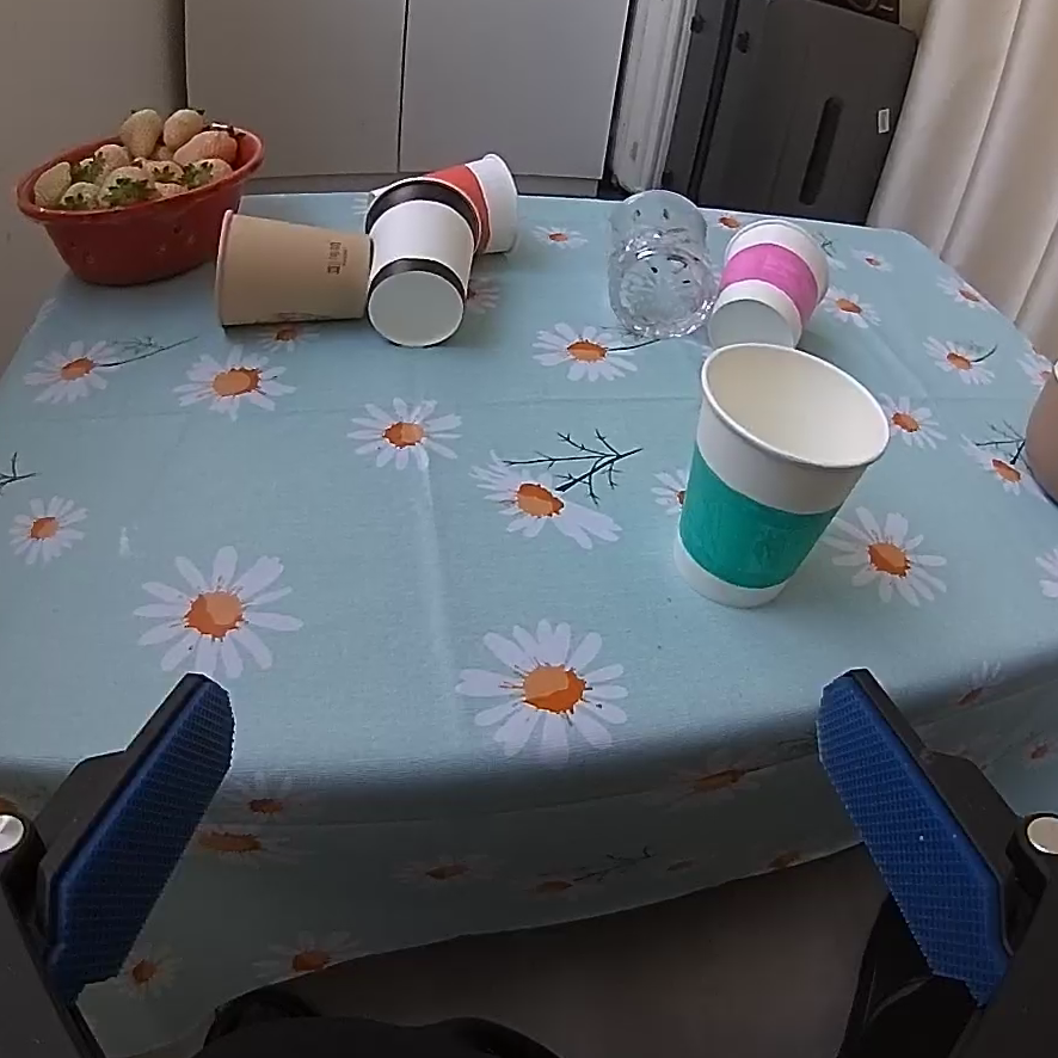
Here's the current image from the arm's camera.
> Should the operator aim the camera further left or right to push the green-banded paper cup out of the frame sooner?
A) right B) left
B
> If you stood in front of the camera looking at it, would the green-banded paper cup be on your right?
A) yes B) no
B
